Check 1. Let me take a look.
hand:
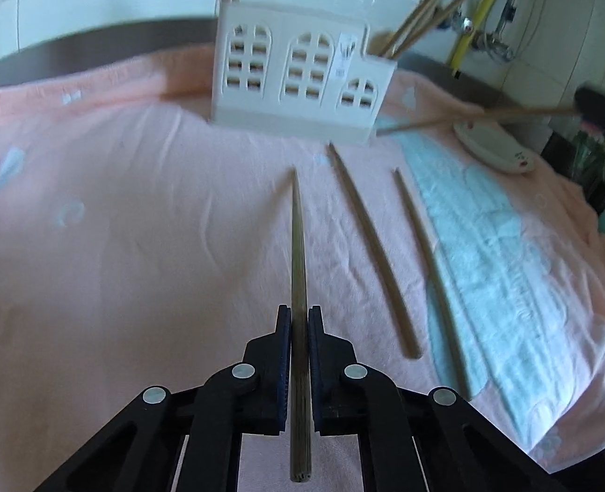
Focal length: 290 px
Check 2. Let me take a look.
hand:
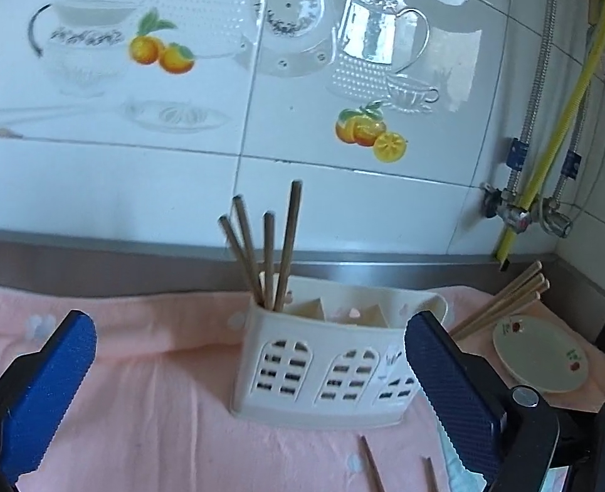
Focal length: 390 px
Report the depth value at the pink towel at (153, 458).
I'd estimate 29.0 centimeters.

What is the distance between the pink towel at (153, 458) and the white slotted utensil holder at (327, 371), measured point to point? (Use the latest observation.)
17.6 centimeters

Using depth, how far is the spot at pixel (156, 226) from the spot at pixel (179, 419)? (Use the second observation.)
That's roughly 20.8 centimeters.

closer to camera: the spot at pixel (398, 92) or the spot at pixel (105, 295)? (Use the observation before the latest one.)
The spot at pixel (105, 295) is closest.

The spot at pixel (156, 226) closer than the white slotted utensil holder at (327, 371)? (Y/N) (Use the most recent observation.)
N.

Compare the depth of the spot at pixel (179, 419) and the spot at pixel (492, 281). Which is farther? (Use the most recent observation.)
Probably the spot at pixel (492, 281).

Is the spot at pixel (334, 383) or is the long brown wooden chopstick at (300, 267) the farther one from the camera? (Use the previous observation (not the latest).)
I think the long brown wooden chopstick at (300, 267).

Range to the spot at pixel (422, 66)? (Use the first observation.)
Somewhere near 41.7 centimeters.

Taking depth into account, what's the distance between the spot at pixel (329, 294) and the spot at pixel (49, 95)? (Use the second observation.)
Close to 33.8 centimeters.

